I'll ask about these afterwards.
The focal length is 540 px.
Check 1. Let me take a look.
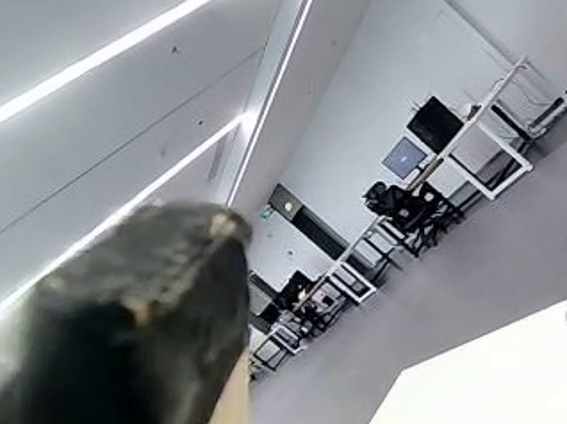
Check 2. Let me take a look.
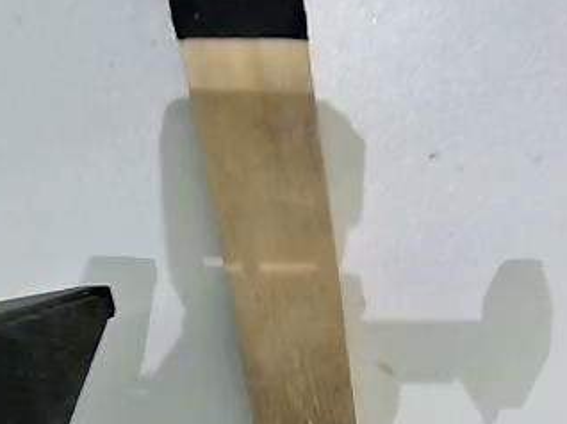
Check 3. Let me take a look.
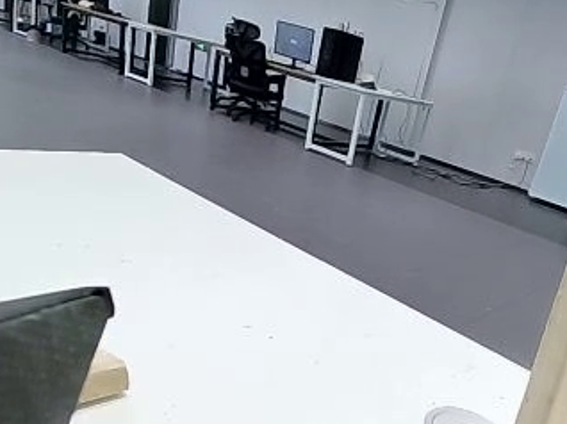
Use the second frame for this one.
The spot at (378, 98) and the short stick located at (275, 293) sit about forty-nine millimetres from each other.
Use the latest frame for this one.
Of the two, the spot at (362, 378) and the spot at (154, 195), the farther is the spot at (154, 195).
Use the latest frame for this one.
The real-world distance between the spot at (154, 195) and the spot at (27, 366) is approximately six hundred forty-one millimetres.
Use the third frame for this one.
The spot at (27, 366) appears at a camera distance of seventy-two millimetres.
